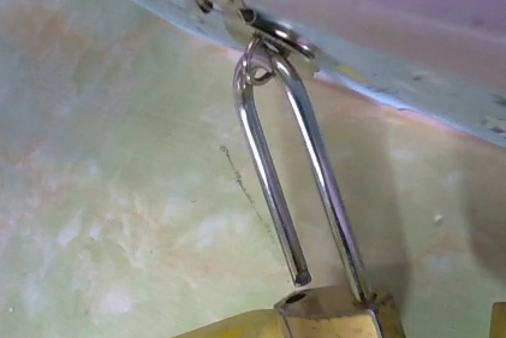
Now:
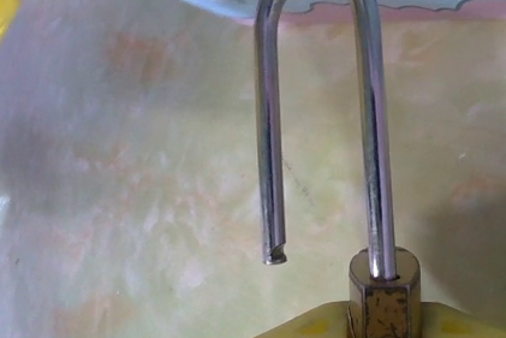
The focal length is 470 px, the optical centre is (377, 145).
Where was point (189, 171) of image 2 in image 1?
[126, 186]
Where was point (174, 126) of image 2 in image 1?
[112, 135]
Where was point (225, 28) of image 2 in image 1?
[188, 43]
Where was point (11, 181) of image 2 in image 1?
out of view
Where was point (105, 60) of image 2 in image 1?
[25, 45]
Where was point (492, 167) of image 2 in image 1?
[465, 232]
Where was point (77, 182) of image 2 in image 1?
out of view
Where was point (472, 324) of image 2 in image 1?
on the gripper
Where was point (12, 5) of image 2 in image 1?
moved
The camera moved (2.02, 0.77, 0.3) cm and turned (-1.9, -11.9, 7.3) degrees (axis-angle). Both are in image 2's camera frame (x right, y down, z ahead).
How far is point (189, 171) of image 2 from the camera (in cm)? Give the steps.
In image 1: (126, 186)
Lens distortion: small
Corrected for the turn = (126, 186) rotated by (1.9, 11.9, -7.3) degrees = (246, 191)
Parallax in x = 246 − 189 = 57 px
Pixels from centre = 246 − 377 = -131 px
Depth = (focal length × move right − pixels from centre × move ahead) ÷ parallax = (470 × 2.02 − (-131) × 0.3) ÷ 57 = (949.4 − (-39.3)) ÷ 57 = 988.7 ÷ 57 = 17.3 cm
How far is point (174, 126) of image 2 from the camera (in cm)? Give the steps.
In image 1: (112, 135)
Lens distortion: small
Corrected for the turn = (112, 135) rotated by (1.9, 11.9, -7.3) degrees = (228, 146)
Parallax in x = 228 − 174 = 54 px
Pixels from centre = 228 − 377 = -149 px
Depth = (focal length × move right − pixels from centre × move ahead) ÷ parallax = (470 × 2.02 − (-149) × 0.3) ÷ 54 = (949.4 − (-44.7)) ÷ 54 = 994.1 ÷ 54 = 18.4 cm
